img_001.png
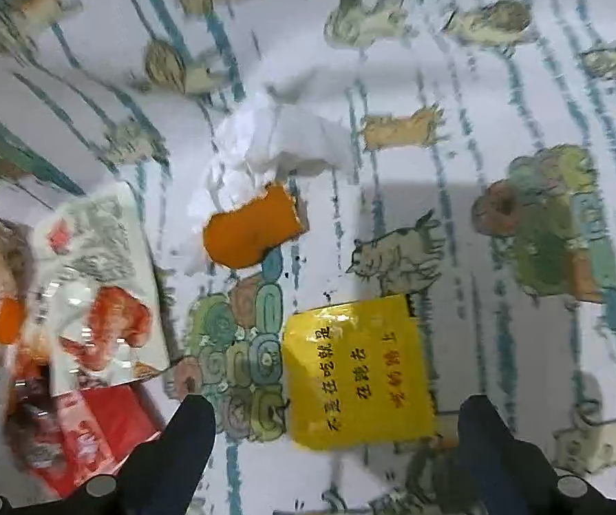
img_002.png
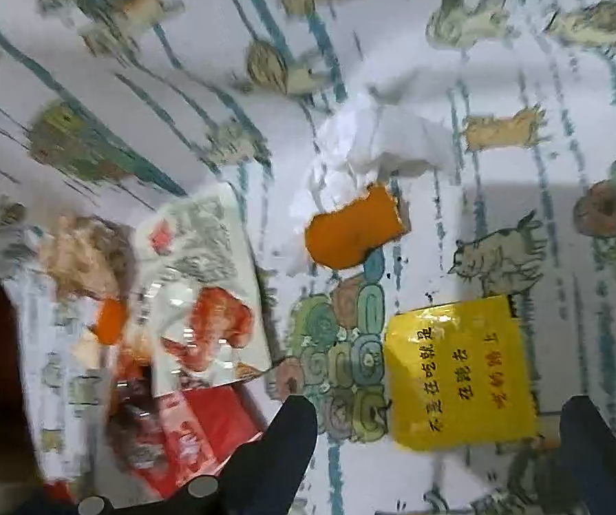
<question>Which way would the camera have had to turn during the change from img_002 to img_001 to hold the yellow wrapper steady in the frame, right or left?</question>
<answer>left</answer>
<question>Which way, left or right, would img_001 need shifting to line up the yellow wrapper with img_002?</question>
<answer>right</answer>
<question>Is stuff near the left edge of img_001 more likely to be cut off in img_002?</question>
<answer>no</answer>
